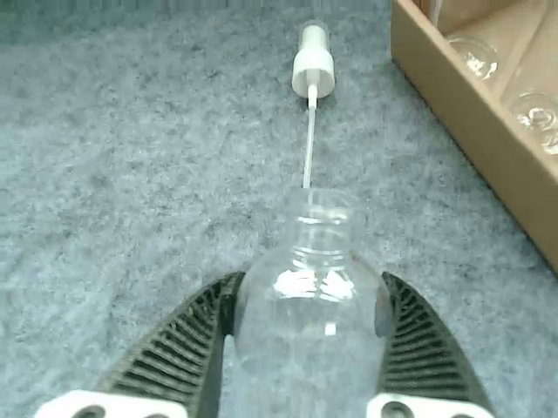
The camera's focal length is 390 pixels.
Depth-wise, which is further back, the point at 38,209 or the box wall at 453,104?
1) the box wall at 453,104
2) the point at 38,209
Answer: 2) the point at 38,209
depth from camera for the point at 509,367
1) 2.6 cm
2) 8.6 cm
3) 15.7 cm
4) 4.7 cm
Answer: 3) 15.7 cm
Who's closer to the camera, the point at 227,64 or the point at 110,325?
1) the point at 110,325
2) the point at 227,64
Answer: 1) the point at 110,325
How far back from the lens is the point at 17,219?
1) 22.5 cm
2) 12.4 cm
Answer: 1) 22.5 cm
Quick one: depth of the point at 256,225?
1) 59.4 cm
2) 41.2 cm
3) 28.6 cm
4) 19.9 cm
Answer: 4) 19.9 cm
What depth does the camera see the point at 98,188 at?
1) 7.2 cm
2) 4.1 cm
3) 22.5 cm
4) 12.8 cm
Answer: 3) 22.5 cm
